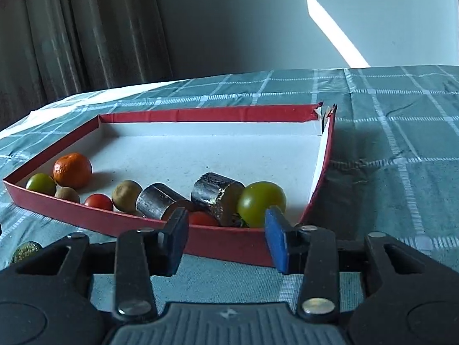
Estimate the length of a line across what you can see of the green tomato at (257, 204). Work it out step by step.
Physical size ≈ 3.3 cm
Endpoints: (241, 216), (280, 188)
Apparent size = √((280 − 241)² + (216 − 188)²) = 48 px
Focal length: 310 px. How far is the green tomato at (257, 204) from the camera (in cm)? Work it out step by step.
Depth = focal length × physical size / apparent size = 310 × 3.3 / 48 = 21.3 cm
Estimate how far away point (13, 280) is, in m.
0.055
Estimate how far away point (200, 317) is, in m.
0.054
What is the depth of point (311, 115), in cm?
32.7
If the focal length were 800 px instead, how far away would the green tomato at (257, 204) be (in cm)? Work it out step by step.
Depth = focal length × physical size / apparent size = 800 × 3.3 / 48 = 55.0 cm
